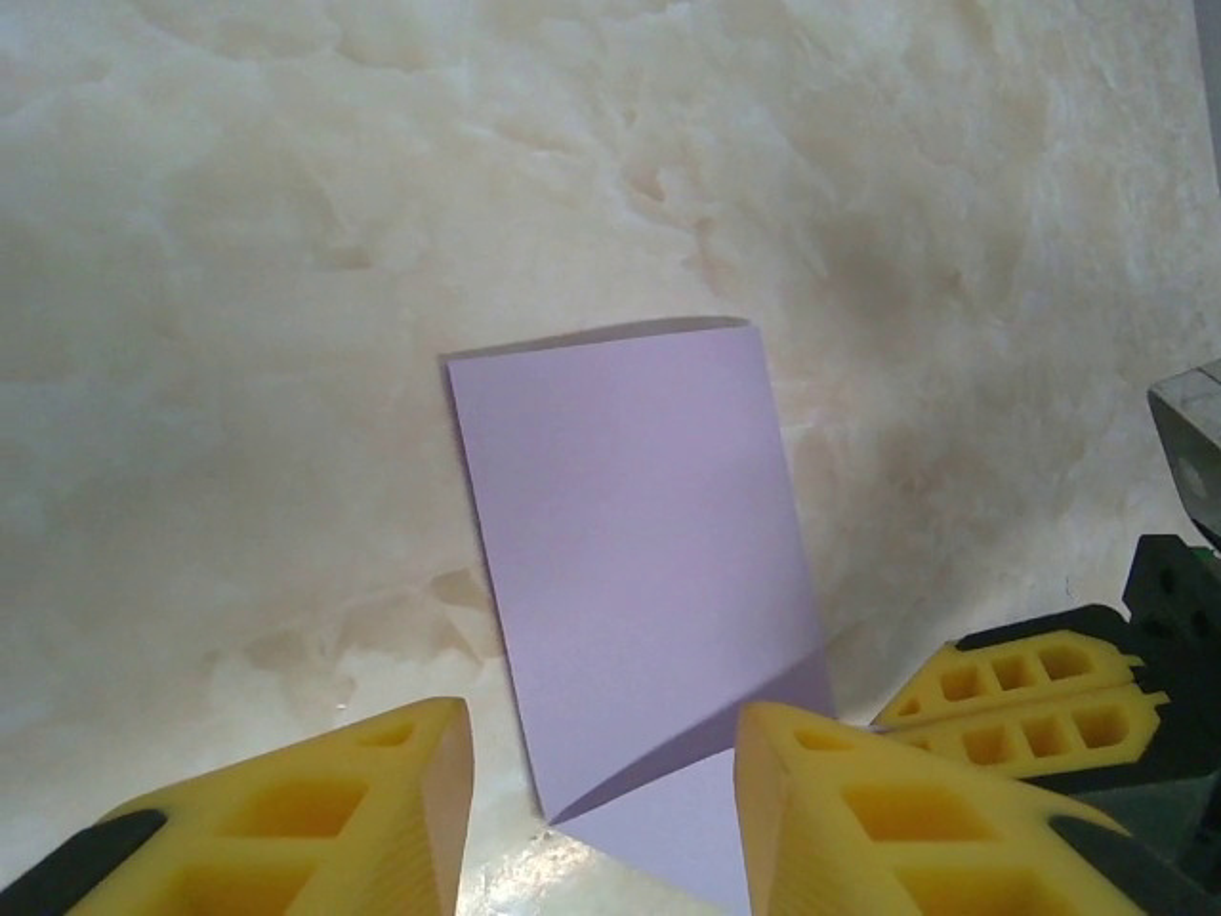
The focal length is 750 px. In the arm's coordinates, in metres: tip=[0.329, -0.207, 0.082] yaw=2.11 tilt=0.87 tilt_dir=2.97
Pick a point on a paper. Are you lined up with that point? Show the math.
Paper: at (630, 516)
Going straight down, the gripper lands at: (391, 683)
Gap right in the image ~ 0.058 m
Gap up in the image ~ 0.036 m
Image right, in the arm's axes = (cos(yaw), sin(yaw)) = (cos(2.11), sin(2.11)) = (-0.513, 0.858)
Image up, in the arm's axes = (-sin(yaw), cos(yaw)) = (-0.858, -0.513)
Move = gap right * image right + gap up * image up = 0.058 * (-0.513, 0.858) + 0.036 * (-0.858, -0.513) = (-0.061, 0.031) m
Target = tip + move = (0.329, -0.207) + (-0.061, 0.031) = (0.268, -0.176) m
Distance to move = sqrt((-0.061)**2 + 0.031**2) = 0.068 m
Lined up (within 0.02 m)? 0.068 >= 0.02, so no
